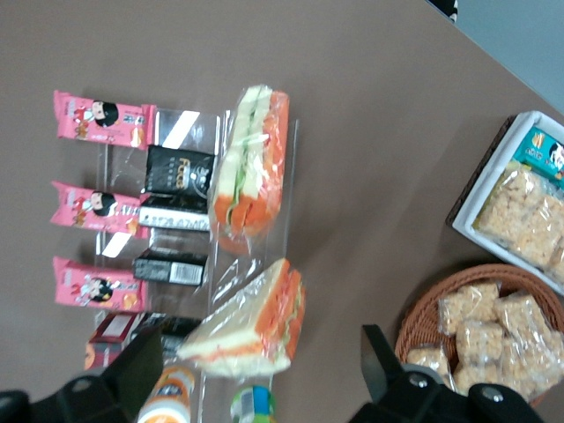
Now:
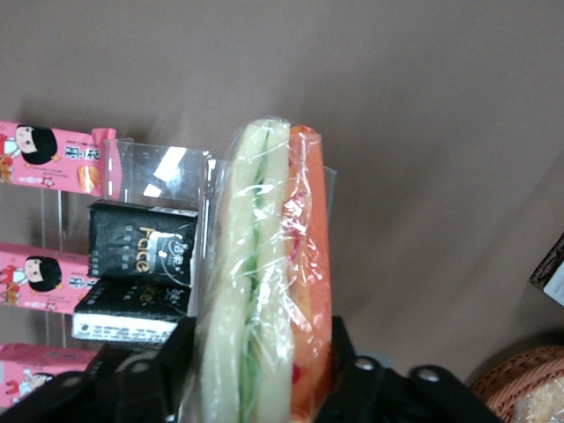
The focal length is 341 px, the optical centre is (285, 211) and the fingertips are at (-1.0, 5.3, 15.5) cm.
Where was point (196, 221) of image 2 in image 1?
[214, 157]
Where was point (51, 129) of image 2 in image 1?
[115, 104]
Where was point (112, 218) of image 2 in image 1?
[162, 152]
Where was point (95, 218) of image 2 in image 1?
[151, 153]
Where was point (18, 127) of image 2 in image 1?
[93, 101]
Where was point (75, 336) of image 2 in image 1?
[140, 223]
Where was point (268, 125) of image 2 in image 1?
[260, 88]
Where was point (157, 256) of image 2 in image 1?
[189, 177]
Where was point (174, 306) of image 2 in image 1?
[200, 207]
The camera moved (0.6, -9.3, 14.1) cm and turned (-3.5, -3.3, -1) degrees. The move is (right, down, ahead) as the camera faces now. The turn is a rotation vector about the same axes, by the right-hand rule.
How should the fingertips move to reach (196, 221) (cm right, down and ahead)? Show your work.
Match in image 1: (214, 157)
Lens distortion: small
Without the rotation = (214, 157) rotated by (3.5, 3.3, 1) degrees = (235, 135)
Parallax in y = 135 - 221 = -86 px
Pixels from centre = 135 - 211 = -76 px
Depth = (focal length * move down - pixels from centre * move ahead) / parallax = (341 * (-9.3) - (-76) * 14.1) / (-86) = (-3171.3 - (-1071.6)) / (-86) = -2099.7 / (-86) = 24.4 cm
Right of the camera = (x - centre x) * depth / focal length = (196 - 285) * 24.4 / 341 = -6.4 cm
Down from the camera = (y - centre y) * depth / focal length = (221 - 211) * 24.4 / 341 = 0.7 cm
From the fingertips = (right, down, depth) - fingertips = (-6.4, 0.7, 24.4) - (-1.0, 5.3, 15.5) = (-5.4, -4.6, 8.9) cm
If I closed now, would that point be between the fingertips? no
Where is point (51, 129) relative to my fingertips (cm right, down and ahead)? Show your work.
Match in image 1: (115, 104)
Lens distortion: small
Without the rotation = (115, 104) rotated by (3.5, 3.3, 1) degrees = (138, 81)
Parallax in x = 138 - 51 = 87 px
Pixels from centre = 138 - 285 = -147 px
Depth = (focal length * move right - pixels from centre * move ahead) / parallax = (341 * 0.6 - (-147) * 14.1) / 87 = (204.6 - (-2072.7)) / 87 = 2277.3 / 87 = 26.2 cm
Right of the camera ~ -18.3 cm
Down from the camera ~ -6.4 cm
From the fingertips = (right, down, depth) - fingertips = (-18.3, -6.4, 26.2) - (-1.0, 5.3, 15.5) = (-17.3, -11.7, 10.7) cm
If I closed now, would that point be between the fingertips? no
